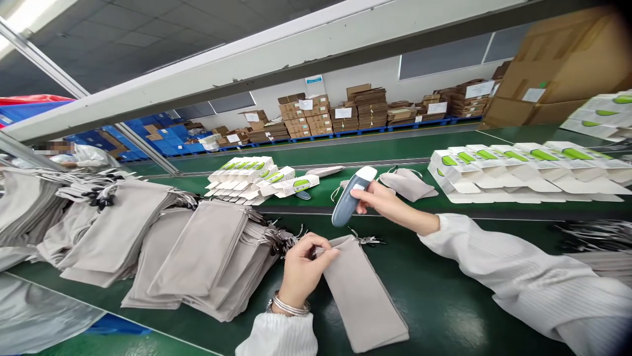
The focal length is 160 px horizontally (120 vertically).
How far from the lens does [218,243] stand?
283mm

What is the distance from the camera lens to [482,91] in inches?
84.52

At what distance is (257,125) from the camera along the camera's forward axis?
3647mm

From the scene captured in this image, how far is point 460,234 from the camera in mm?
232

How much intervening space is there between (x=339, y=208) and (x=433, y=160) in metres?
0.502

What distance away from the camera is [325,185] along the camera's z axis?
660mm

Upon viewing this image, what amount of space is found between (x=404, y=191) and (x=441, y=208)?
0.376ft

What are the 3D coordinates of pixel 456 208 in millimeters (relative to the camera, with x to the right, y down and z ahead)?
(404, 108, 435)

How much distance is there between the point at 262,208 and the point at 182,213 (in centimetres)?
29.4

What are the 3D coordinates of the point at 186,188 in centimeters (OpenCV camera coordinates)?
(-99.2, 9.3, 122.5)

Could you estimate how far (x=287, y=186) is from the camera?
549mm

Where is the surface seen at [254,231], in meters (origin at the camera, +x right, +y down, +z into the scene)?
(-0.121, 0.146, 0.324)

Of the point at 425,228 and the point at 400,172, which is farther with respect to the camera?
the point at 400,172

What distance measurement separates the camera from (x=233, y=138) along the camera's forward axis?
4.040 metres

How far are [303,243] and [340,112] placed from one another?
337.0cm

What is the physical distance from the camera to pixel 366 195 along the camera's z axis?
27.9cm

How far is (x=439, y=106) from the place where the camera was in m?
2.623

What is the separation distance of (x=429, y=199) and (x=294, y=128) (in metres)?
3.373

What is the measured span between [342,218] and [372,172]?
5.16 inches
